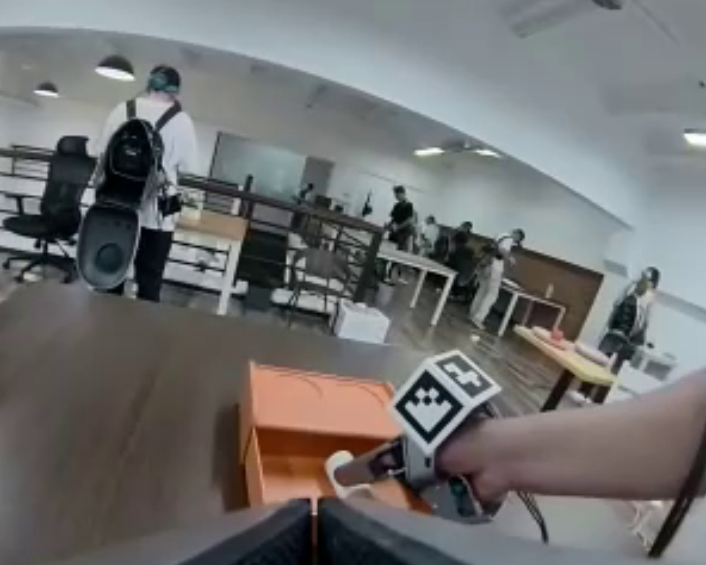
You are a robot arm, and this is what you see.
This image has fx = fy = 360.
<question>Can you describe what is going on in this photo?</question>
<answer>A hand wearing or holding a device with black-and-white square markers reaches into an orange container on a dark table, holding something white. Behind it is a large room with white walls, desks, chairs and railings. Several people are standing around the room, some of them near tables.</answer>
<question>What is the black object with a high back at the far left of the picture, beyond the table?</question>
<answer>It is a black office chair.</answer>
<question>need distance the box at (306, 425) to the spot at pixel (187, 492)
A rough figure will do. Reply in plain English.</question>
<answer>approx 17 centimetres</answer>
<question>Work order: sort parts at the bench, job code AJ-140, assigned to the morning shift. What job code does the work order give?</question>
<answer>AJ-140</answer>
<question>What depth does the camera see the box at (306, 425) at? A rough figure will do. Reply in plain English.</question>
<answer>That's 45 centimetres.</answer>
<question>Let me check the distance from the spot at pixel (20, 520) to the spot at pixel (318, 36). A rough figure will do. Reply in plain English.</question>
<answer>About 368 centimetres.</answer>
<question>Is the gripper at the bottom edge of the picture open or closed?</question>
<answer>It looks closed, with its two dark fingers meeting in the middle.</answer>
